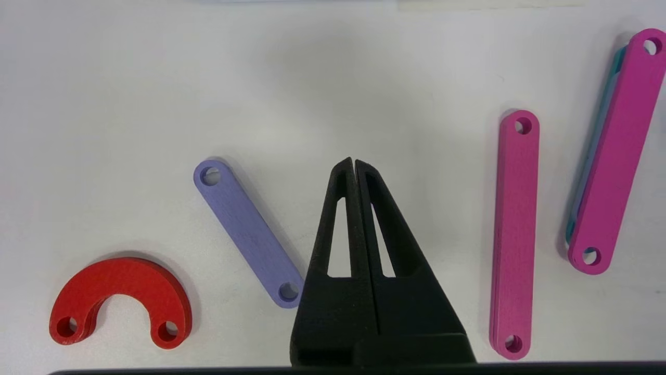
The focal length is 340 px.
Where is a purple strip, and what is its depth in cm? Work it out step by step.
Pixel: (247, 233)
Opposite edges: (234, 244), (266, 222)
Apparent size = sqrt((266 - 234)^2 + (244 - 222)^2) = 39 px
Physical size: about 1.9 cm
Depth = focal length * physical size / apparent size = 340 * 1.9 / 39 = 16.6 cm
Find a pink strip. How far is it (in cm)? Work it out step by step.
Pixel: (515, 229)
Opposite edges: (494, 233), (535, 235)
Apparent size = sqrt((535 - 494)^2 + (235 - 233)^2) = 41 px
Physical size: about 2.0 cm
Depth = focal length * physical size / apparent size = 340 * 2.0 / 41 = 16.6 cm
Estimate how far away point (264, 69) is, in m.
0.184
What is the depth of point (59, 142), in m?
0.182
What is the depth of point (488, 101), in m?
0.183
